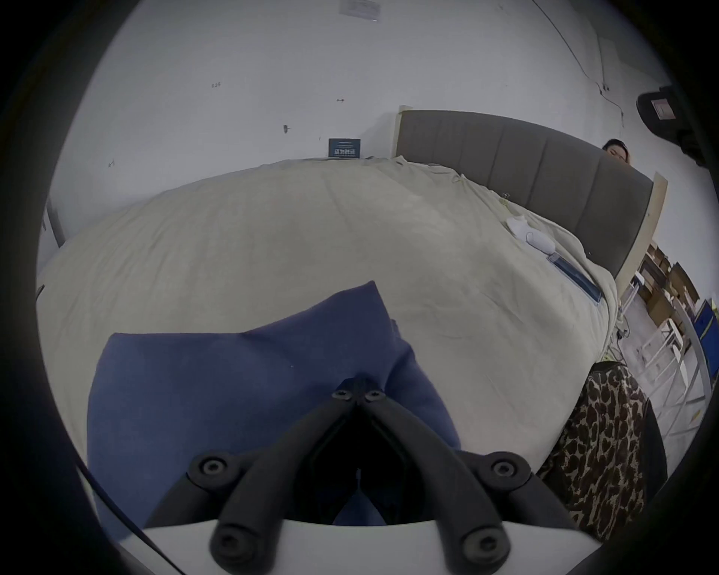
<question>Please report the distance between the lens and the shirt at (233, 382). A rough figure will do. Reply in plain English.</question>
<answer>Depth: 123 millimeters.</answer>
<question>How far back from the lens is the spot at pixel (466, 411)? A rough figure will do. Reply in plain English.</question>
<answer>It's about 134 millimeters away.</answer>
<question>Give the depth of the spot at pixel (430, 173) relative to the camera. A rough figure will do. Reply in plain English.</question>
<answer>The depth is 690 millimeters.</answer>
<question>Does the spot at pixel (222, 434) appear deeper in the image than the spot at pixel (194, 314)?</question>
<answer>no</answer>
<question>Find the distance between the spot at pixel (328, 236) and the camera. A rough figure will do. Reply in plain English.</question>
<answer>Approximately 300 millimeters.</answer>
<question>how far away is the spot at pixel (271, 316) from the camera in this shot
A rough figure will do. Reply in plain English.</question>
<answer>Roughly 187 millimeters.</answer>
